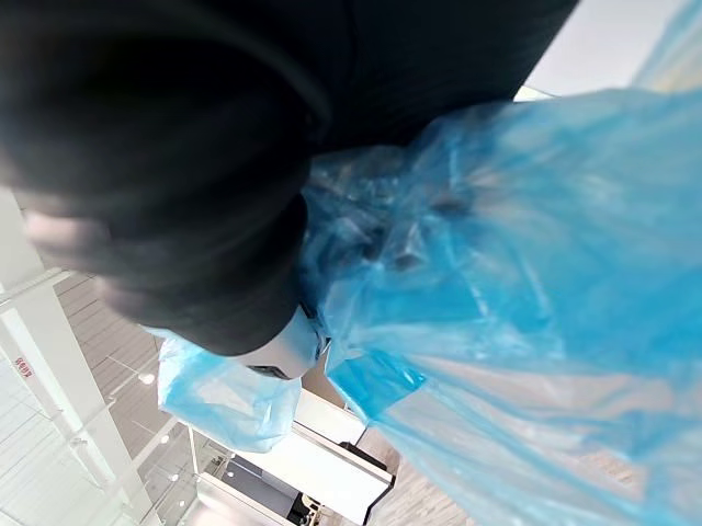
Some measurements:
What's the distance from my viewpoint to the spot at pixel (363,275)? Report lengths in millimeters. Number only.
88
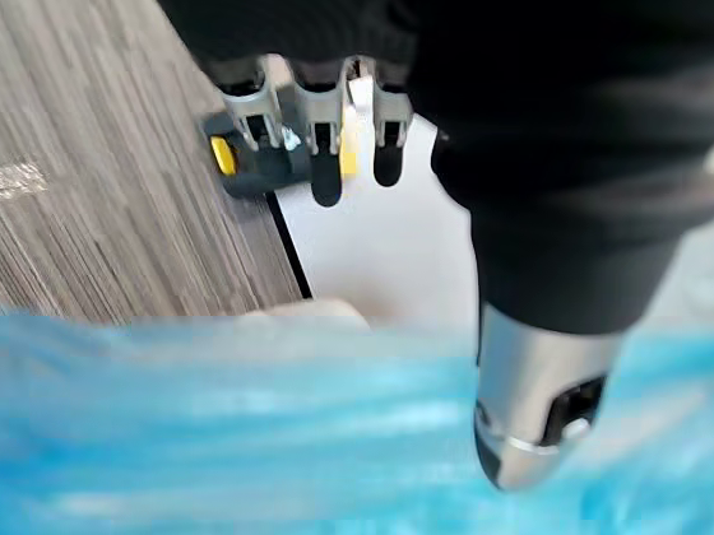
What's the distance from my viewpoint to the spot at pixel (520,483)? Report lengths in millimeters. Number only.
75
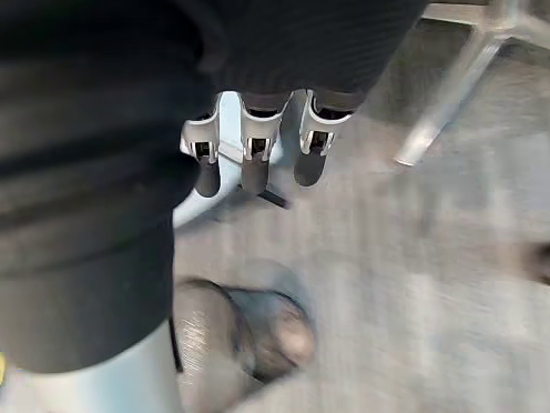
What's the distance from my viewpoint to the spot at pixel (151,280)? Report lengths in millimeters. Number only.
58
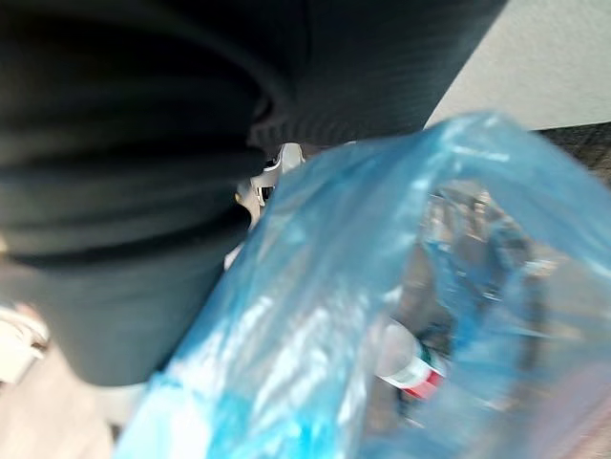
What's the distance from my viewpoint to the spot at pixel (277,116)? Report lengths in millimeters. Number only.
70
